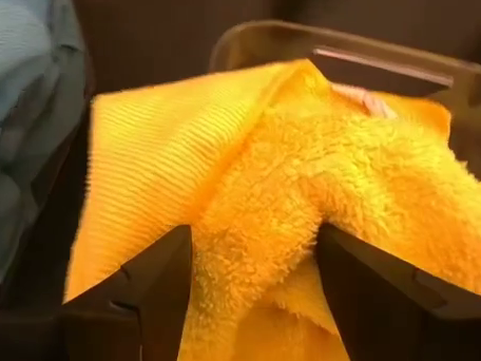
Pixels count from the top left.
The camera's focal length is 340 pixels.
From the wrist cam's point of view, where is the yellow cloth at x=241, y=153 relative to the gripper's aim, horizontally and vertically?
a: 4mm to the left and 24mm down
b: 4mm to the left and 24mm up
b
How far ahead along the tool axis is the yellow cloth at x=241, y=153 from the TCP, in millimetres?
14mm.
